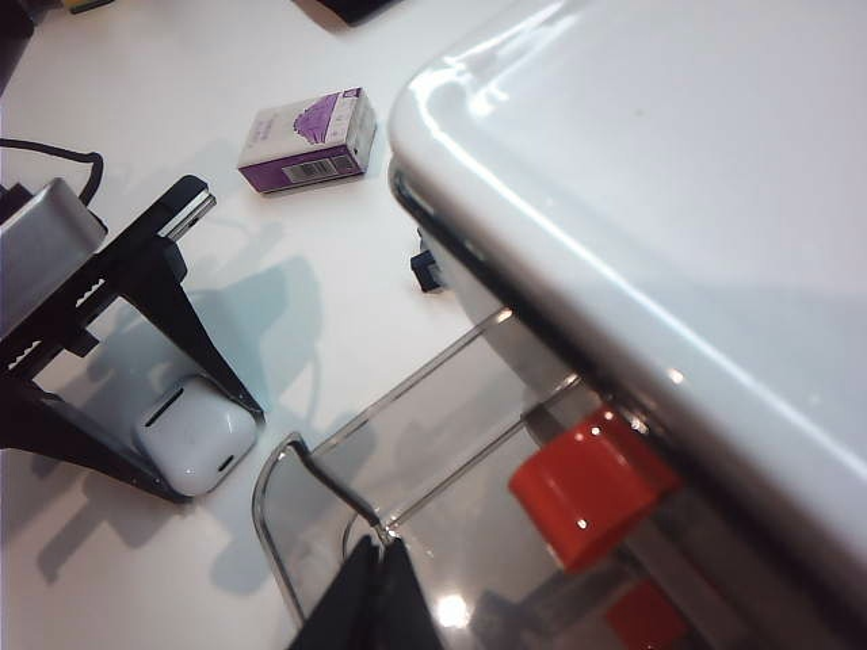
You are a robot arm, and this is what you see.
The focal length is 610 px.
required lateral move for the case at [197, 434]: left
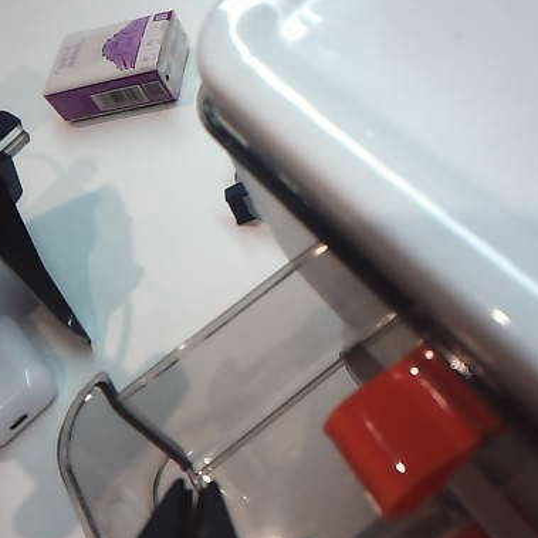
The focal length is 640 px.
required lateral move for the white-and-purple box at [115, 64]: left
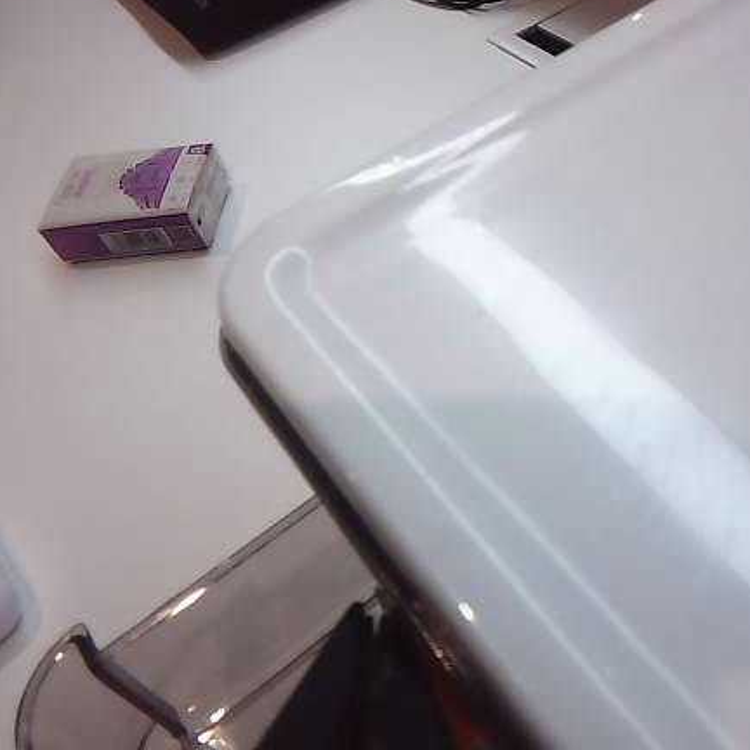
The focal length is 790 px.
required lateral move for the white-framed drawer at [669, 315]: right
